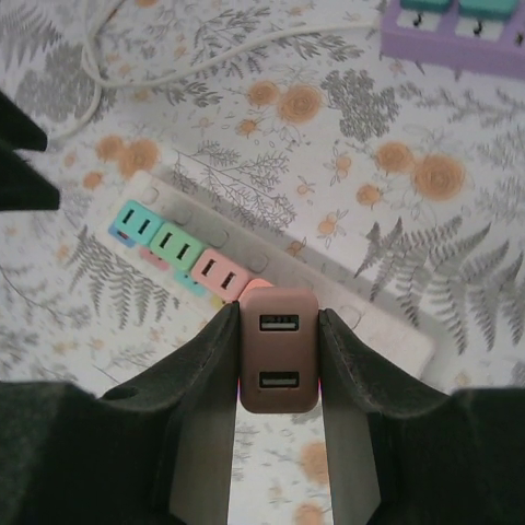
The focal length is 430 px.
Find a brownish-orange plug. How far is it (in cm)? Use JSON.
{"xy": [278, 366], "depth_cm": 13.3}
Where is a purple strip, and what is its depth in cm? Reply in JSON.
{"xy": [502, 38], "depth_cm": 33.3}
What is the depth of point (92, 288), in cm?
41.3
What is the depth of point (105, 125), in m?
0.466
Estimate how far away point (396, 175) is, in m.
0.359
